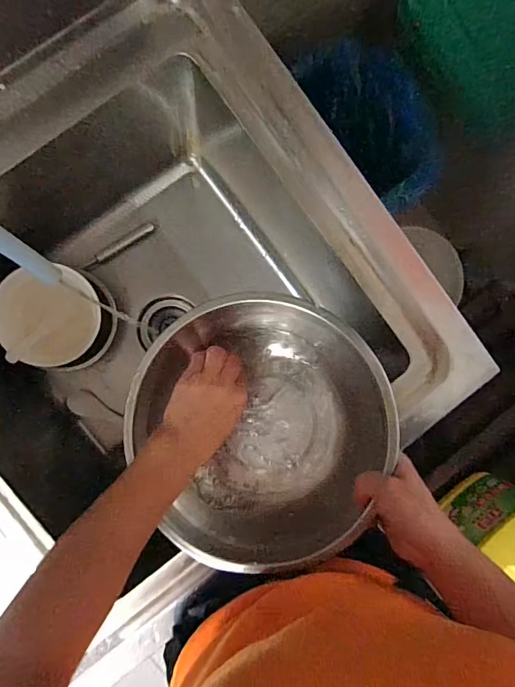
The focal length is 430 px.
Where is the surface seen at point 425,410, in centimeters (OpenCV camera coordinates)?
(20.4, 8.1, 52.5)

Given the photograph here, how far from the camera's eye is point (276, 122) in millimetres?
499

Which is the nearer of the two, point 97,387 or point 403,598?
point 403,598

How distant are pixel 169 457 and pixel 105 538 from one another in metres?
0.083

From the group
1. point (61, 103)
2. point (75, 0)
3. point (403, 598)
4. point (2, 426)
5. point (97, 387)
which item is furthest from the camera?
point (97, 387)

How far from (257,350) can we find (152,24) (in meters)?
0.391

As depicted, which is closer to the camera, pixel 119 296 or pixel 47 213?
pixel 47 213

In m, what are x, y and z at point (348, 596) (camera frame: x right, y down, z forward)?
(0.081, 0.227, 0.387)

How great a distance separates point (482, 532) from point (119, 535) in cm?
71.8

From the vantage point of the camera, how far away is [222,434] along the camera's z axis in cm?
43.5

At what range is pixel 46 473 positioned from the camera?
0.699 meters

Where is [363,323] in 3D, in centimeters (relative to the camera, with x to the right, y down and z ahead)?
(13.2, -2.5, 53.7)

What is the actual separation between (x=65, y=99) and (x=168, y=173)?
0.871 ft

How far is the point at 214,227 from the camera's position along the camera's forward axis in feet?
2.522

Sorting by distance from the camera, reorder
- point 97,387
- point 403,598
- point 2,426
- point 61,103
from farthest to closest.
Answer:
point 97,387 > point 2,426 > point 61,103 > point 403,598

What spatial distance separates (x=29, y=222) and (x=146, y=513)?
50.8cm

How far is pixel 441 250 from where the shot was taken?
1041mm

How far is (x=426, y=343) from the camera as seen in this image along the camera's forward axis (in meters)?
0.520

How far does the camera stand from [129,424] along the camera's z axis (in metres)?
0.456

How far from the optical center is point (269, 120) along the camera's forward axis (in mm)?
499

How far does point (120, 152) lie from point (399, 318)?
0.527 meters

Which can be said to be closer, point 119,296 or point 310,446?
point 310,446

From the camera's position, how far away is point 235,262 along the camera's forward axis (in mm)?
773
